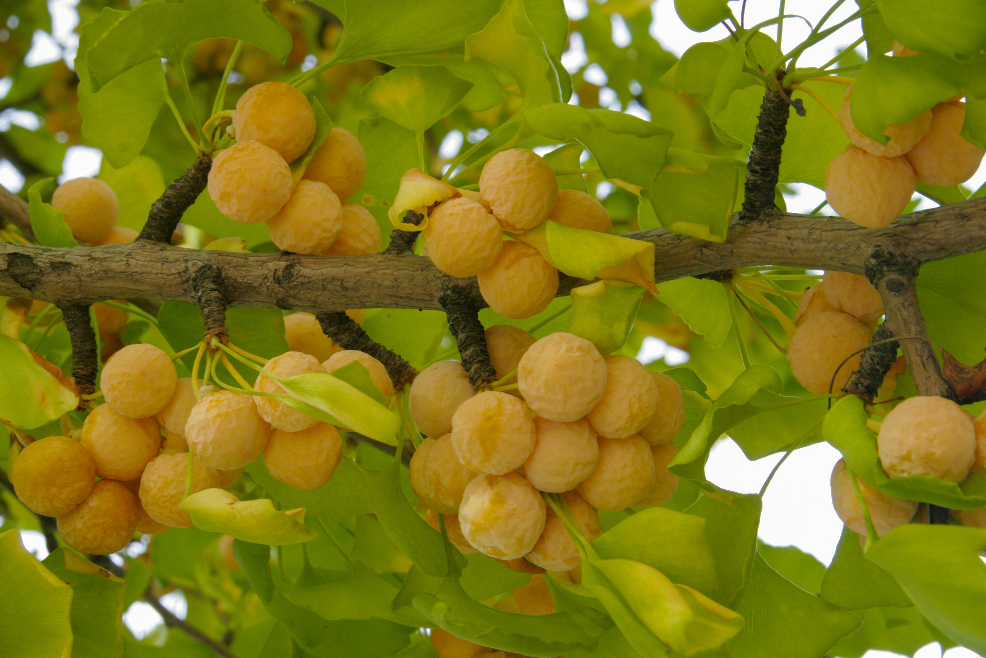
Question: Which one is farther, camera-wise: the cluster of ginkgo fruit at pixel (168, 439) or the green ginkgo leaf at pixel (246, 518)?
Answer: The cluster of ginkgo fruit.

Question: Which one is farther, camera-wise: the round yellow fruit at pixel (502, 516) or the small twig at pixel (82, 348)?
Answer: The small twig.

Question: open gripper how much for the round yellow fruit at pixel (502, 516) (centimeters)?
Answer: 2.4 centimeters.

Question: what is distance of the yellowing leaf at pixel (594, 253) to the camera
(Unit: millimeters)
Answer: 281 millimeters.

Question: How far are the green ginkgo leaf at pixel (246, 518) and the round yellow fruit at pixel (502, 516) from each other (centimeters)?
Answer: 6.7 centimeters.

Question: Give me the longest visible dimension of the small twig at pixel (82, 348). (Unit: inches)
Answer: 1.4 inches.

